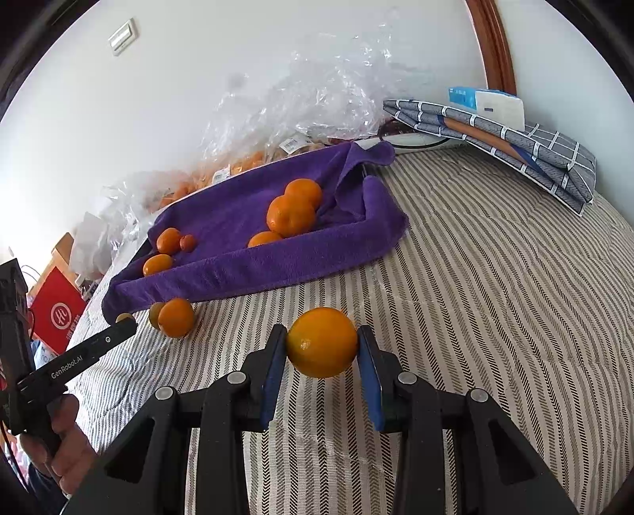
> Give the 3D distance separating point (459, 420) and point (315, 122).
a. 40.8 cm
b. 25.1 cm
a.
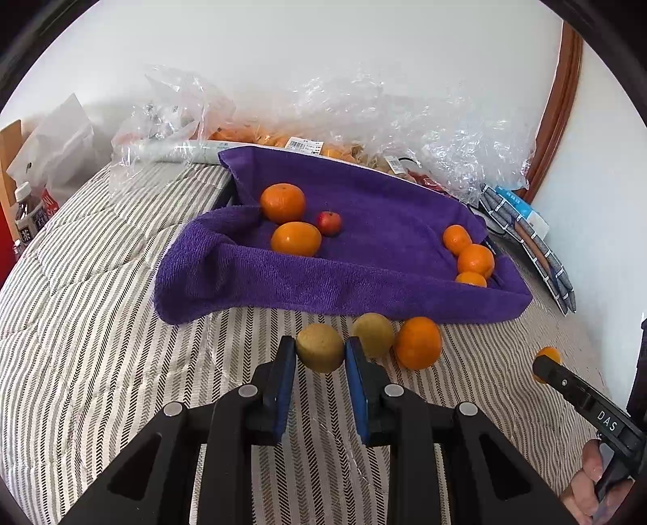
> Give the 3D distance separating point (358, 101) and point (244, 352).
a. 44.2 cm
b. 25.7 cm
a.
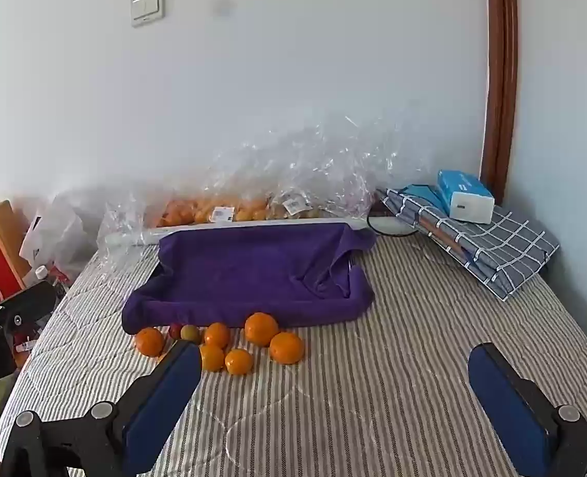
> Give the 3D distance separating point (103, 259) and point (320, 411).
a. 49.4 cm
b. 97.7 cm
a.
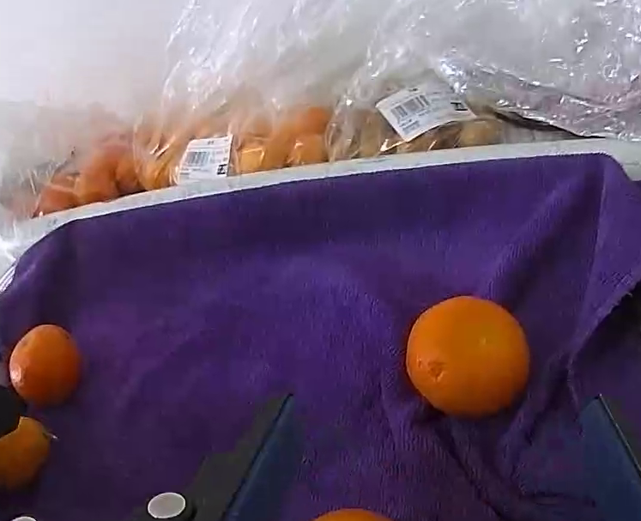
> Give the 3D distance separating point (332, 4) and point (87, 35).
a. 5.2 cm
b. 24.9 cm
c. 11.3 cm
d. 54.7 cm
b.
